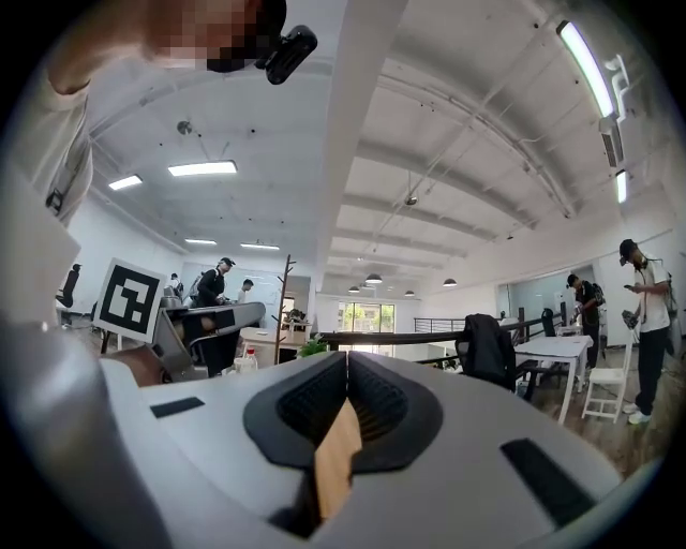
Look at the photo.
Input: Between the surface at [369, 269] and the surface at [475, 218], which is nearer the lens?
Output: the surface at [475, 218]
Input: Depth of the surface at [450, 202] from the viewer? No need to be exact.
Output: 3.4 m
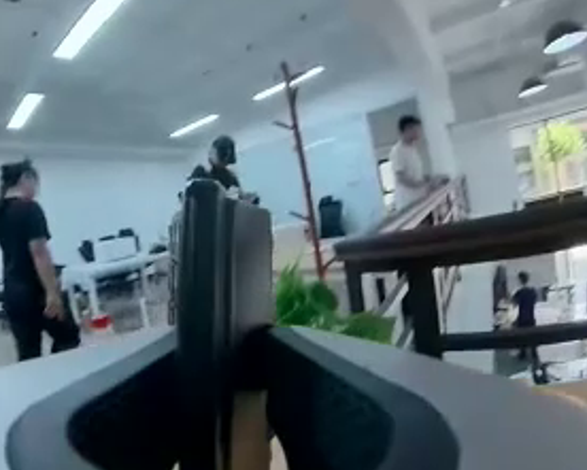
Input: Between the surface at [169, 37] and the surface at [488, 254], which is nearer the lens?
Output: the surface at [488, 254]
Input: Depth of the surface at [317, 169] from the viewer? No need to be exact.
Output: 5.9 m
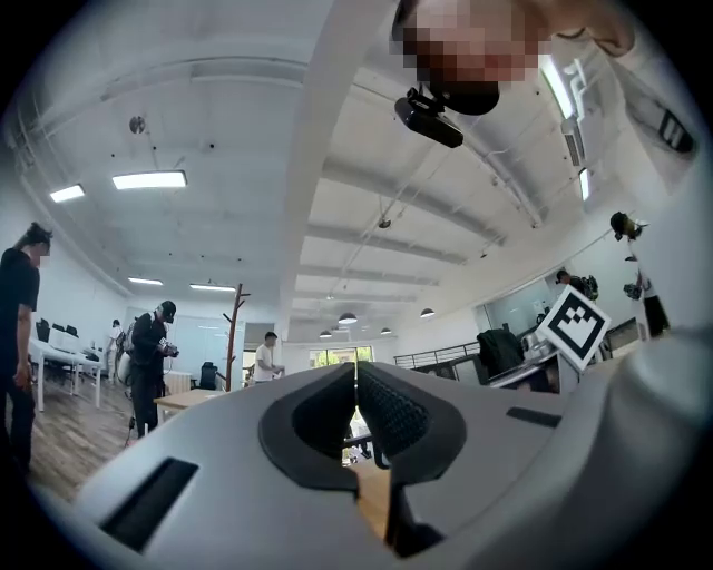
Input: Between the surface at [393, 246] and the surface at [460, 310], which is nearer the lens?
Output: the surface at [393, 246]
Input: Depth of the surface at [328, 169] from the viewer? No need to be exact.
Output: 2.3 m
